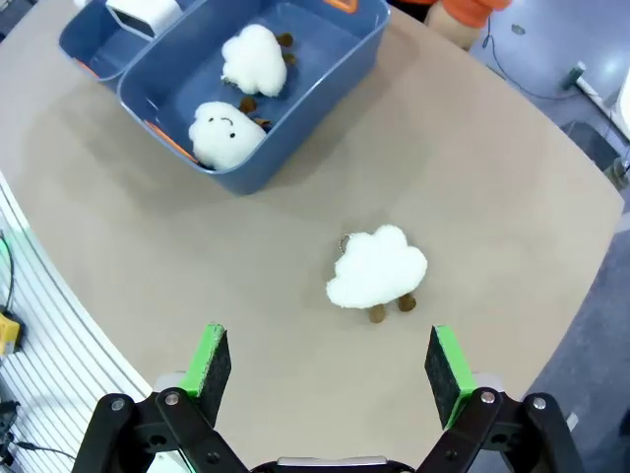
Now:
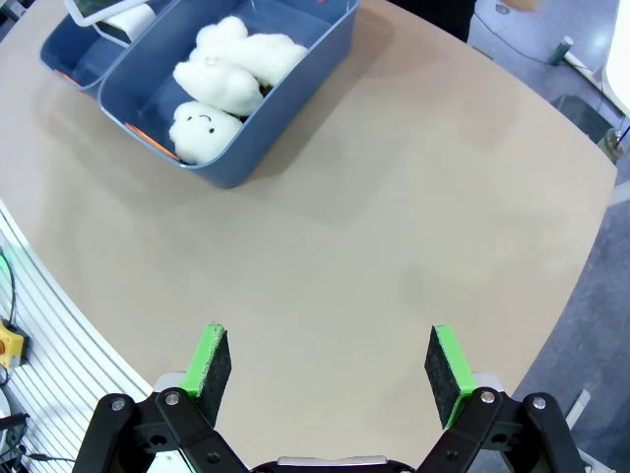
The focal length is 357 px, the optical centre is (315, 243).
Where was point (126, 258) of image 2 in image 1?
[135, 256]
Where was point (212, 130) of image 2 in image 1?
[233, 135]
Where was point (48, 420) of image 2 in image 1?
[39, 409]
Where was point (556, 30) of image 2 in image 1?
[569, 54]
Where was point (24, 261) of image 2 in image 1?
[25, 248]
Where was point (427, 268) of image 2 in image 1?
[437, 288]
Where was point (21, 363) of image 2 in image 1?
[15, 350]
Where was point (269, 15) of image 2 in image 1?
[295, 22]
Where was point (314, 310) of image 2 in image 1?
[323, 322]
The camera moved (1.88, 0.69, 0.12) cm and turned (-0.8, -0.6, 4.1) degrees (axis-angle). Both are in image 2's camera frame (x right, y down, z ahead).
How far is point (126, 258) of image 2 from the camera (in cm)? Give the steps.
In image 1: (135, 256)
Lens distortion: too large to triangulate
Depth ≈ 39.9 cm
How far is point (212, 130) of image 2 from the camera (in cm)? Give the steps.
In image 1: (233, 135)
Lens distortion: too large to triangulate
Depth ≈ 34.9 cm
